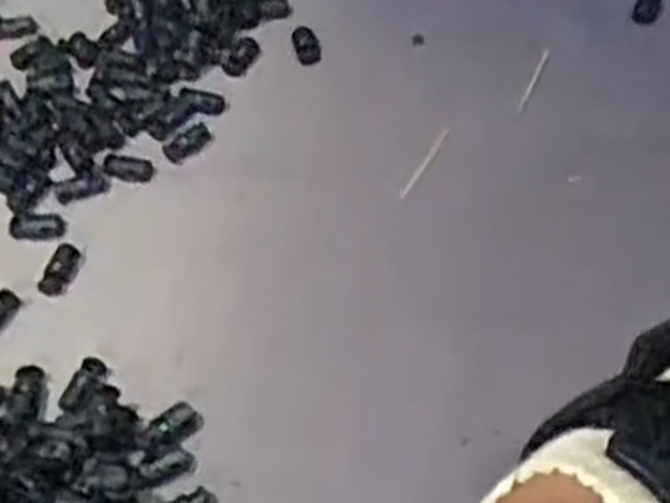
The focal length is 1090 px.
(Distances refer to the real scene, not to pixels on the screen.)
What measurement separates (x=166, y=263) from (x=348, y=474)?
152 millimetres

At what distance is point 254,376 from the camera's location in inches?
19.97

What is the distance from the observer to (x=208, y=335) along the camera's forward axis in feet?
1.72

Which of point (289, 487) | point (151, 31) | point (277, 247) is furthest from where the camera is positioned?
point (151, 31)

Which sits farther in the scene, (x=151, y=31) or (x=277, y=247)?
(x=151, y=31)

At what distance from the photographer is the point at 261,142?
62.1 centimetres

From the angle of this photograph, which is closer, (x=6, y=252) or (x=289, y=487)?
(x=289, y=487)

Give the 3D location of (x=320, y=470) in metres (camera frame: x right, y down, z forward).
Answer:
(-0.006, 0.094, 0.479)

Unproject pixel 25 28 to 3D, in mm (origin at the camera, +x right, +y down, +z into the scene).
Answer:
(-196, -142, 696)

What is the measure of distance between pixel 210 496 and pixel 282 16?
1.072 feet

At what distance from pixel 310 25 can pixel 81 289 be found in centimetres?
22.7

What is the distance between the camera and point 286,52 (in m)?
0.66

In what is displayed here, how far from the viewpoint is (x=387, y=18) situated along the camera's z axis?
0.67 metres

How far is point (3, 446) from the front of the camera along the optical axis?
1.569ft

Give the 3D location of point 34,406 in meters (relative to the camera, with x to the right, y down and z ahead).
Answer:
(-0.134, 0.069, 0.499)

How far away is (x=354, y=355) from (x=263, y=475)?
0.07m

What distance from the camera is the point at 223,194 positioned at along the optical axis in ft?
1.97

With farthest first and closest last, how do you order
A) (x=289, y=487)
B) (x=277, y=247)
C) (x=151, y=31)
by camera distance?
(x=151, y=31) → (x=277, y=247) → (x=289, y=487)

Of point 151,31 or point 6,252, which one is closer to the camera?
point 6,252

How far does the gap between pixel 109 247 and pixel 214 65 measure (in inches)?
5.67

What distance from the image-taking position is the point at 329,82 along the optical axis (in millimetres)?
646

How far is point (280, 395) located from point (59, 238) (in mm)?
158

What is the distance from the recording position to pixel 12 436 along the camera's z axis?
0.48 meters
